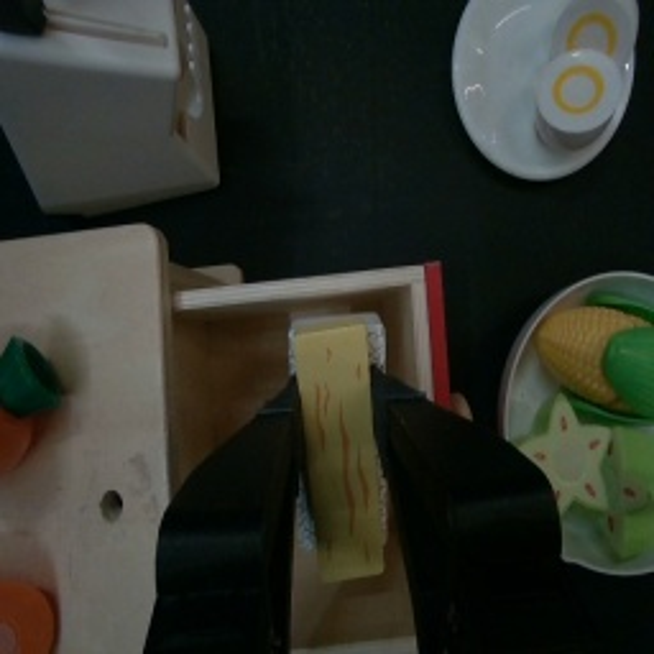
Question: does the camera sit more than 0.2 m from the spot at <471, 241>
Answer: yes

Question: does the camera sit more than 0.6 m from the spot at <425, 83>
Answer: no

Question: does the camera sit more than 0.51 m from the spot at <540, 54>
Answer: no

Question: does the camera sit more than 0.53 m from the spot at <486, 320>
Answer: no

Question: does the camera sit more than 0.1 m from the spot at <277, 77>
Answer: yes

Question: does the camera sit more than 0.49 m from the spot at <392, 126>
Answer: no

